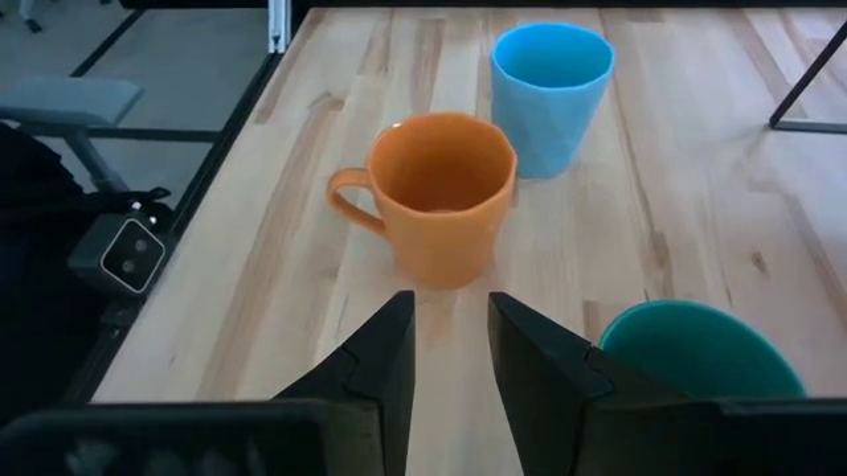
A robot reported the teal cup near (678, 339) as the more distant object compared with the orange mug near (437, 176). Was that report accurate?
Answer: no
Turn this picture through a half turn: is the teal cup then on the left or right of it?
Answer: left
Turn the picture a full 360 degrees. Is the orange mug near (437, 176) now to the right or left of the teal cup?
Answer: left
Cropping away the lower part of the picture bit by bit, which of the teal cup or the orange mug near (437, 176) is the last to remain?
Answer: the orange mug
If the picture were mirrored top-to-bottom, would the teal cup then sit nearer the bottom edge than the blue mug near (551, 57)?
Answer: no
